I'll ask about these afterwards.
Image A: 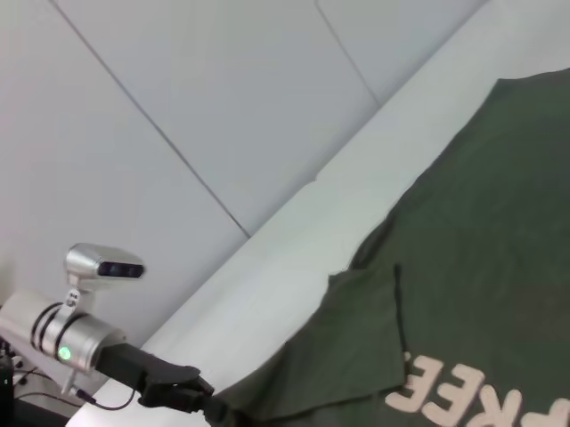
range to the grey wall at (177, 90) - 36.5 inches
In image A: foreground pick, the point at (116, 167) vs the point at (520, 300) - the point at (520, 300)
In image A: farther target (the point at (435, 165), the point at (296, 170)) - the point at (296, 170)
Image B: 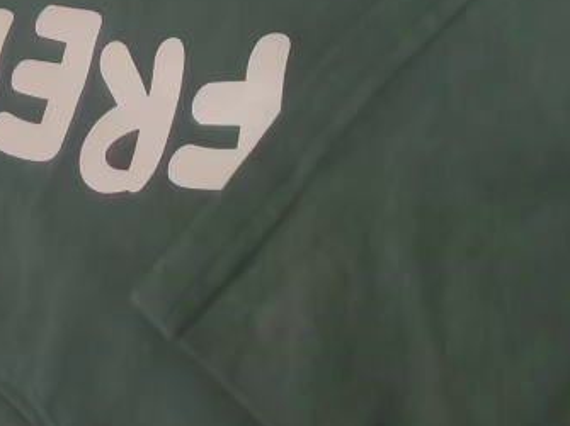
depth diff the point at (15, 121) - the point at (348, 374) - 3.4 inches
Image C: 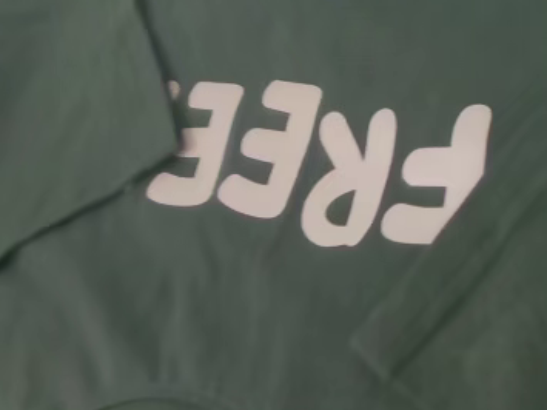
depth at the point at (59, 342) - 15.3 inches
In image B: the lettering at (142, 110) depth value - 12.6 inches
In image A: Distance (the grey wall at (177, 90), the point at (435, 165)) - 18.0 inches
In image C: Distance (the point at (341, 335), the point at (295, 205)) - 2.2 inches
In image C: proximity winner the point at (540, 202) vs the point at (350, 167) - the point at (540, 202)
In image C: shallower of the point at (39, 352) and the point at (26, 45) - the point at (39, 352)
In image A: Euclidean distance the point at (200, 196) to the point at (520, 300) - 24.6 inches
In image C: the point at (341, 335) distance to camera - 11.9 inches
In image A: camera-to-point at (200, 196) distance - 37.9 inches
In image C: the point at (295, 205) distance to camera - 13.3 inches
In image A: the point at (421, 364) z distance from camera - 18.7 inches
